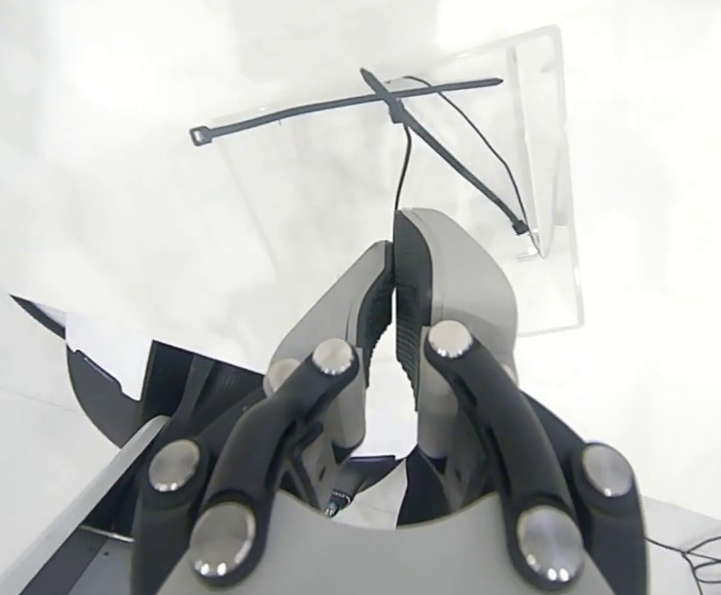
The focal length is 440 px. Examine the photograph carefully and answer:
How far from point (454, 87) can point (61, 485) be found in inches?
67.25

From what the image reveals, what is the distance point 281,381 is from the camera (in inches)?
3.45

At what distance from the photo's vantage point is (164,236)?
191 mm

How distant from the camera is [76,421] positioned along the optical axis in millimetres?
1287

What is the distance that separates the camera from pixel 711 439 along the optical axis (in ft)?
0.722

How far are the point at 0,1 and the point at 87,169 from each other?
0.060 meters

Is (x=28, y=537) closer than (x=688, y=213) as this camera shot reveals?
No

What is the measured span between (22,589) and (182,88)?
390mm

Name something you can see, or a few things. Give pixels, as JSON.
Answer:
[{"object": "clear stand", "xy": [558, 164]}, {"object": "zip tie", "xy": [317, 109]}]

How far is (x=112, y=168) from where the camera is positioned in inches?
6.86

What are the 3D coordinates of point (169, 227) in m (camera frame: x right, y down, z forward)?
(-0.081, -0.032, 0.188)

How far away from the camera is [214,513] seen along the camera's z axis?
66mm

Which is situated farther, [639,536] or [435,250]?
[435,250]

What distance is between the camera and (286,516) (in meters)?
0.068

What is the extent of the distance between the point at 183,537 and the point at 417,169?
12.9 centimetres

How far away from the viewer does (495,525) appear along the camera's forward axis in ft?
0.212

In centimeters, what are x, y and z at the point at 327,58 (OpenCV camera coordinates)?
(-1.1, -8.2, 13.9)

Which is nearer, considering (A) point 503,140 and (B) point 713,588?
(A) point 503,140
